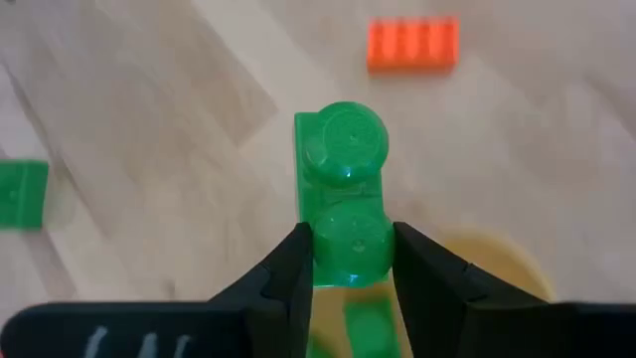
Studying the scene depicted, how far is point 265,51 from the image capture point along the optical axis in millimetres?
266

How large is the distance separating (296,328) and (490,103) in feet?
0.71

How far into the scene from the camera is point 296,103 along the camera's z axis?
25.3cm

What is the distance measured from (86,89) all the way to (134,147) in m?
0.08

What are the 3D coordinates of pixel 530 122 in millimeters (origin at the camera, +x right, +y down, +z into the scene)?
(143, -40, 216)

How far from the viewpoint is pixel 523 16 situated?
0.23m

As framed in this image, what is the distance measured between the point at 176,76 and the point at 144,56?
0.137 feet

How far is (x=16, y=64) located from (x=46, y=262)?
20.3cm

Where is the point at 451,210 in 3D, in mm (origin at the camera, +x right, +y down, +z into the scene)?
(90, 19, 218)

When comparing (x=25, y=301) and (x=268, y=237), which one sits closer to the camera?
(x=268, y=237)

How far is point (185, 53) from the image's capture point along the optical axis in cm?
28.2

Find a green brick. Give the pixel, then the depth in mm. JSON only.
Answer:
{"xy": [342, 194], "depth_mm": 104}

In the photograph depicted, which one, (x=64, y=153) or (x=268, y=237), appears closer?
(x=268, y=237)

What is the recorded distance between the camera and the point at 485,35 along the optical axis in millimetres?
231

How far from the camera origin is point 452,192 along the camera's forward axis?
0.22 metres

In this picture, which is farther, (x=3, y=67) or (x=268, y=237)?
(x=3, y=67)

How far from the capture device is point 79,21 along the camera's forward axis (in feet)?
1.02

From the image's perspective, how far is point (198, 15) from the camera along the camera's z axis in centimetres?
28.5
